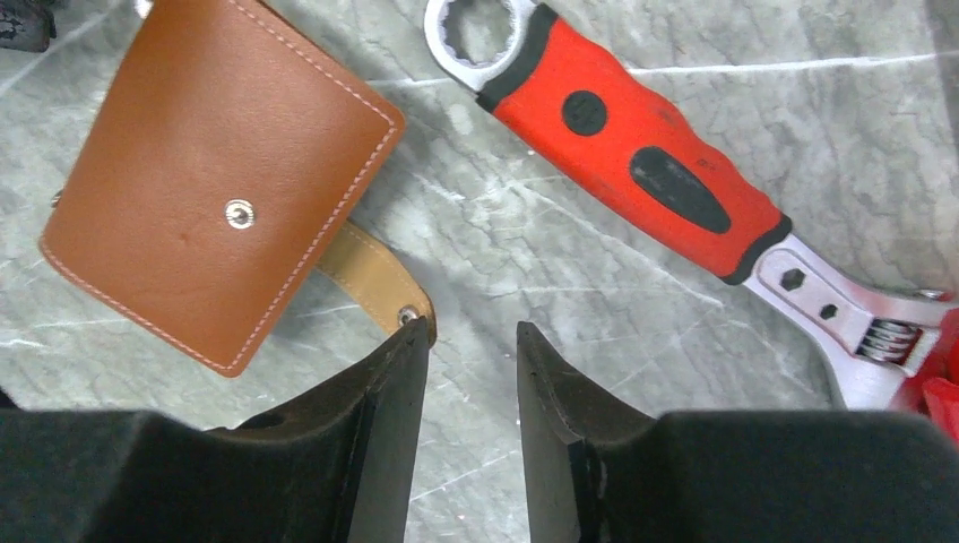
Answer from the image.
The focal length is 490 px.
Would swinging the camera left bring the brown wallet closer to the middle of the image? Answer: Yes
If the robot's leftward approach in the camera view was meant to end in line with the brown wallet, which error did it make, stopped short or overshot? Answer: Stopped short
